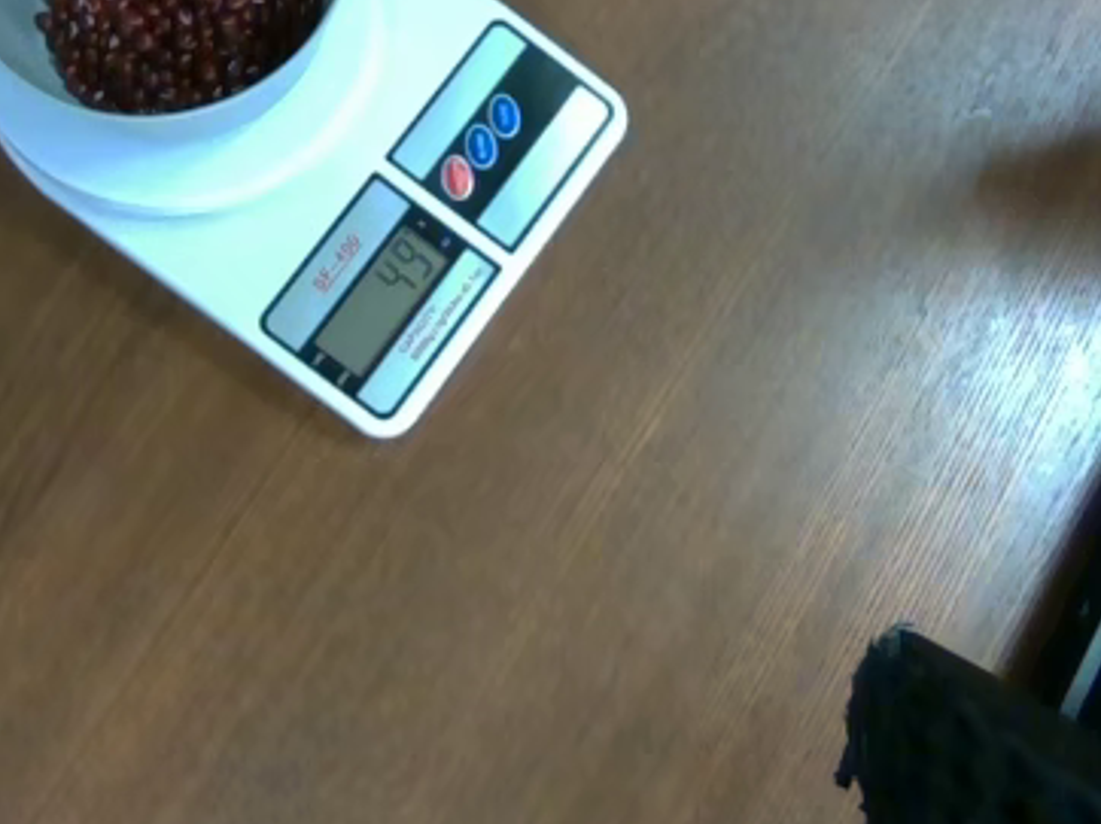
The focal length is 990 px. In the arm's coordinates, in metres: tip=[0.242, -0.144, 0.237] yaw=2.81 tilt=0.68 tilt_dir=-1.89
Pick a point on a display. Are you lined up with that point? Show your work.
Display: pixel (402, 272)
Where the gripper would land if it went straight down: (411, 587)
Gap right in the picture ≈ -0.003 m
Gap up in the picture ≈ 0.107 m
Picture right, in the arm's axes = (cos(yaw), sin(yaw)) = (cos(2.81), sin(2.81)) = (-0.946, 0.326)
Picture up, in the arm's axes = (-sin(yaw), cos(yaw)) = (-0.326, -0.946)
Move = gap right × picture right + gap up × picture up = -0.003 × (-0.946, 0.326) + 0.107 × (-0.326, -0.946) = (-0.032, -0.102) m
Target = tip + move = (0.242, -0.144) + (-0.032, -0.102) = (0.210, -0.246) m
Distance to move = √((-0.032)² + (-0.102)²) = 0.107 m
Lined up (within 0.02 m)? 0.107 ≥ 0.02, so no
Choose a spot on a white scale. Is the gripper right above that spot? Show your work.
White scale: pixel (351, 232)
Where the gripper would land if it went straight down: (411, 587)
Gap right in the picture ≈ -0.021 m
Gap up in the picture ≈ 0.120 m
Picture right, in the arm's axes = (cos(yaw), sin(yaw)) = (cos(2.81), sin(2.81)) = (-0.946, 0.326)
Picture up, in the arm's axes = (-sin(yaw), cos(yaw)) = (-0.326, -0.946)
Move = gap right × picture right + gap up × picture up = -0.021 × (-0.946, 0.326) + 0.120 × (-0.326, -0.946) = (-0.019, -0.120) m
Target = tip + move = (0.242, -0.144) + (-0.019, -0.120) = (0.223, -0.264) m
Distance to move = √((-0.019)² + (-0.120)²) = 0.121 m
Lined up (within 0.02 m)? 0.121 ≥ 0.02, so no
